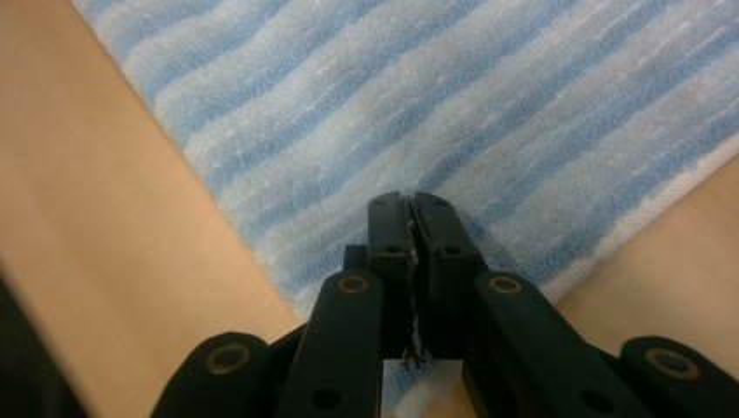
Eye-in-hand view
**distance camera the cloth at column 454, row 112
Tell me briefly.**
Roughly 4.8 in from the viewpoint.

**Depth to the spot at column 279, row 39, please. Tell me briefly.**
Estimated at 5.1 in.

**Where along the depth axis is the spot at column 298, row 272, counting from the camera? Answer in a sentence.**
I'd estimate 4.7 in.

